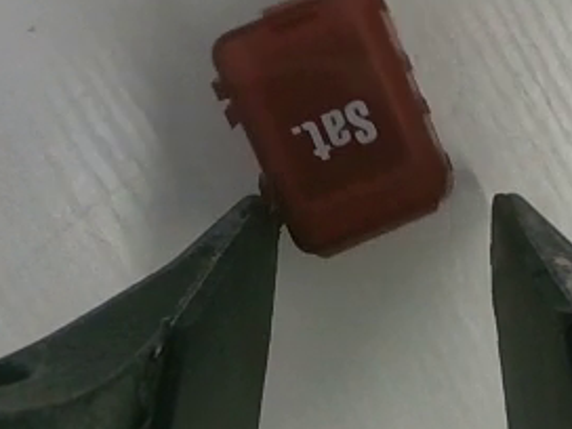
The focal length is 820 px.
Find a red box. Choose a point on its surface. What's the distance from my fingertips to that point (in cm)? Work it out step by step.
Where the fingertips would meet: pixel (380, 209), depth ≈ 14.9 cm
Red box: pixel (318, 85), depth ≈ 12.8 cm
Forward = object depth − fingertip depth = 12.8 − 14.9 = -2.1 cm
Right of the fingertips ≈ -0.9 cm
Down from the fingertips ≈ -2.2 cm
Straight-line distance = √(forward² + right² + down²) = √((-2.1)² + (-0.9)² + (-2.2)²) = 3.2 cm
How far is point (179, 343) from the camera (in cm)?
8.2
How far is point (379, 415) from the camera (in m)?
0.160
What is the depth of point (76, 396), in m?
0.064
